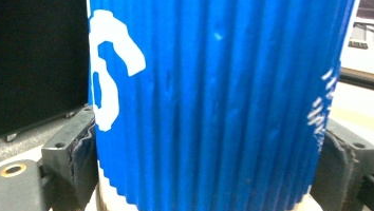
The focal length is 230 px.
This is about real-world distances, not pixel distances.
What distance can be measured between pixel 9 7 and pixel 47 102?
21.98 inches

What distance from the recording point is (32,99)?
1287mm

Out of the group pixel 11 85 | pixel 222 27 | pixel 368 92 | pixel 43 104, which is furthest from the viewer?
pixel 43 104

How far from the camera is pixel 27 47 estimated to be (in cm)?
115.4

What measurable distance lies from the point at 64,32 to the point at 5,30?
278 mm

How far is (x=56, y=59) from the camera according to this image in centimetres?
129.7

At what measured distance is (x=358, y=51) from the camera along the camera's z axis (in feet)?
4.260

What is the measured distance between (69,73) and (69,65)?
0.048 meters

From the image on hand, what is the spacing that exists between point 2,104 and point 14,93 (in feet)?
0.271

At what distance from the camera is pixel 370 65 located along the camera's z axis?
1.142 meters

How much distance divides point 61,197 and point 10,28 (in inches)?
53.41

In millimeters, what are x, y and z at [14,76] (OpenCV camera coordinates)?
(-920, -155, 1168)

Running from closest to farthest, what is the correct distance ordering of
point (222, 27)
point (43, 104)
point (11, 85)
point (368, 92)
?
point (222, 27), point (368, 92), point (11, 85), point (43, 104)

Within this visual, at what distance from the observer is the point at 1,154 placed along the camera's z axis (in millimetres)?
1352

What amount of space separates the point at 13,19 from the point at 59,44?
0.255 m

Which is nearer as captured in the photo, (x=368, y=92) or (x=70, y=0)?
(x=368, y=92)

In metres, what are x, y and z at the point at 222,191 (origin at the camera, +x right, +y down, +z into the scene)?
(0.009, 0.021, 0.057)

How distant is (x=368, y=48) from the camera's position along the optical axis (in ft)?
4.484

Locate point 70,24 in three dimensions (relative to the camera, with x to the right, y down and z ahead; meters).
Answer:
(-0.671, -0.465, 1.273)

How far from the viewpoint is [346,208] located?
0.231 feet

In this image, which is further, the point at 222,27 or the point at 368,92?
the point at 368,92

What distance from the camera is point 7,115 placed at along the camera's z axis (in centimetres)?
122.5

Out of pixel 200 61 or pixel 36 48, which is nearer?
pixel 200 61
